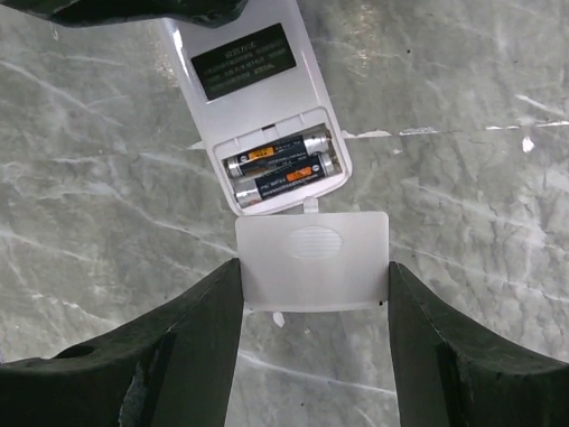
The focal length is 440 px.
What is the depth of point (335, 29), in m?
0.185
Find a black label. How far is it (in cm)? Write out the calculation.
Pixel: (258, 56)
Endpoints: (201, 79), (288, 44)
Span in pixels = √((288 - 201)² + (79 - 44)²) = 94 px
True span ≈ 3.6 cm
Distance = focal length × true span / span in pixels = 440 × 3.6 / 94 = 16.9 cm
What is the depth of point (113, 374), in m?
0.063
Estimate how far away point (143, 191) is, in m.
0.194
